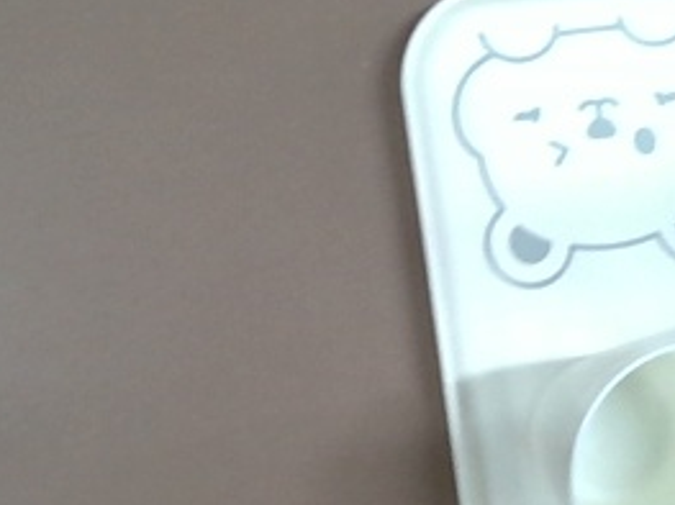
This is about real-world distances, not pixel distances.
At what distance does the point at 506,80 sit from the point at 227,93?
0.315 ft

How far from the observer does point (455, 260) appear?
34.7 cm

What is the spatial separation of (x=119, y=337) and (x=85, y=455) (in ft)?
0.14

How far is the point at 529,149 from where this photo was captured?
35.0 cm

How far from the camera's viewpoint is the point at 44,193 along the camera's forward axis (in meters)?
0.34

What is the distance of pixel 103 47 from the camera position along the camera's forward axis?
346 millimetres

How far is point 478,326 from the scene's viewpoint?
0.35 m

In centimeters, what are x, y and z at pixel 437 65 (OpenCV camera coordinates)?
(3.5, -6.3, 34.8)

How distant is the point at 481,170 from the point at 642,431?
4.35 inches

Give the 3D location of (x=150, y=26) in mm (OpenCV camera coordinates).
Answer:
(-62, -74, 347)

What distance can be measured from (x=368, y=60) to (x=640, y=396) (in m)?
0.15

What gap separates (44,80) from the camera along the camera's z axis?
0.34m

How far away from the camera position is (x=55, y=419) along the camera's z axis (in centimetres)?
34.2

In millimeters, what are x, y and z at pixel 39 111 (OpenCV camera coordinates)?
(-98, -46, 344)

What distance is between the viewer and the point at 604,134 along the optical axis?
0.35 metres

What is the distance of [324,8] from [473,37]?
0.05 m

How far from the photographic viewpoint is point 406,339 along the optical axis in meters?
0.35
